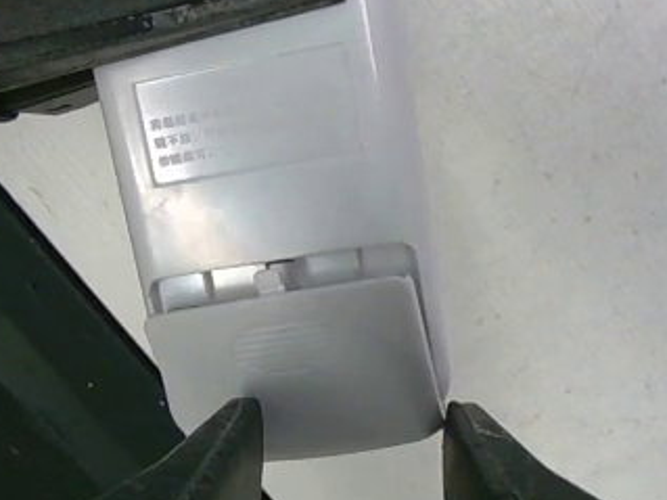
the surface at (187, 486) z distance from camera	10 cm
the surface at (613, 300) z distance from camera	34 cm
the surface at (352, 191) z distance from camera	14 cm
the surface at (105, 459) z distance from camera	40 cm
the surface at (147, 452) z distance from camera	39 cm
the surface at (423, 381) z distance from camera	15 cm
